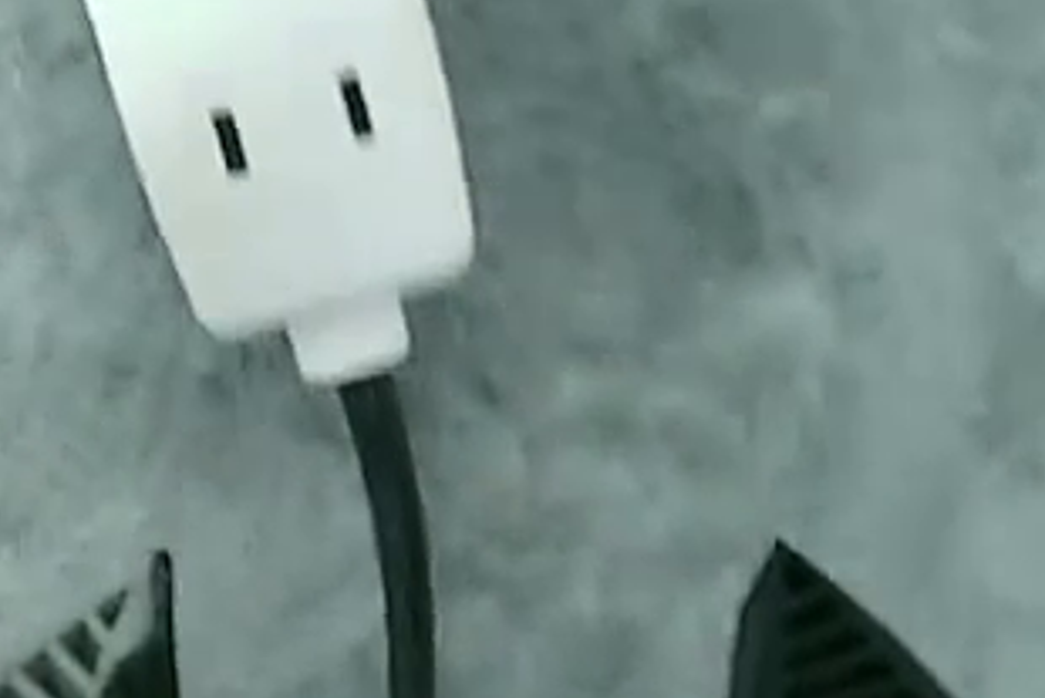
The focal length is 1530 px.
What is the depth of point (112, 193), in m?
0.142
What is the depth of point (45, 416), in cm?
14.6
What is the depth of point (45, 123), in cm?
14.0
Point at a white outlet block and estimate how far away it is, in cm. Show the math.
Location: (264, 42)
Edges: (121, 125), (432, 35)
Apparent size = sqrt((432 - 121)^2 + (125 - 35)^2) = 324 px
True size: about 2.7 cm
Depth = focal length * true size / apparent size = 1530 * 2.7 / 324 = 12.8 cm
